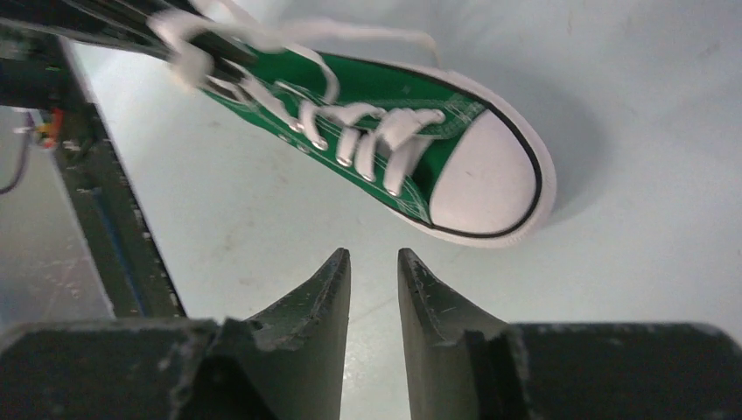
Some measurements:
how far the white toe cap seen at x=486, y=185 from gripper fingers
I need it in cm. 8.6 cm.
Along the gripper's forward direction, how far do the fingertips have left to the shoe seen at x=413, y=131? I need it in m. 0.085 m.
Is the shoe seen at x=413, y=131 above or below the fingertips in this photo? Above.
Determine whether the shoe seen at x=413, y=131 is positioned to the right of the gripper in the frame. Yep.
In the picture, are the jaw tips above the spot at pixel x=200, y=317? Yep.
